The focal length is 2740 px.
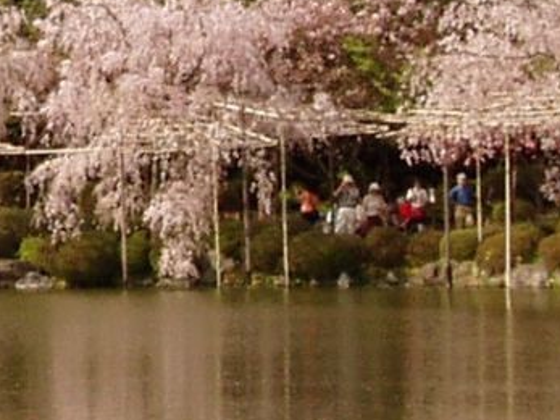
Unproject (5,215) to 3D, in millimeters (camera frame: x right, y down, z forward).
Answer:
(-4320, 91, 43653)

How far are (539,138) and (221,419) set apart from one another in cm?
2261

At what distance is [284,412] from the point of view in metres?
21.2

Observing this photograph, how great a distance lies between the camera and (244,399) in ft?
73.3

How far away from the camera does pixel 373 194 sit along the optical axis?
44261mm

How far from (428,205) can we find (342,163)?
4102mm

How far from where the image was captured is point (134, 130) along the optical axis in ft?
141

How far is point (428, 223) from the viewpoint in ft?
146

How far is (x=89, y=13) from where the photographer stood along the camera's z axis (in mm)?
45616

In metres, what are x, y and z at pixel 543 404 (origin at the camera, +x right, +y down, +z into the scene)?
(1.99, 1.50, 21.81)

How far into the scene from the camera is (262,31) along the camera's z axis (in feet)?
146

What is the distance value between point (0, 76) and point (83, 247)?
6.67 m

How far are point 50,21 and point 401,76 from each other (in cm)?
620

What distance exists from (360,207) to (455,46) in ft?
9.65

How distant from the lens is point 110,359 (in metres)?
26.8

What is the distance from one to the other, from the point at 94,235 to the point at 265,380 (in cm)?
1910

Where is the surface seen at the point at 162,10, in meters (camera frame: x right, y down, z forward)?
(-1.89, -3.24, 44.85)

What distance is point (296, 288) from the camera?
131 ft
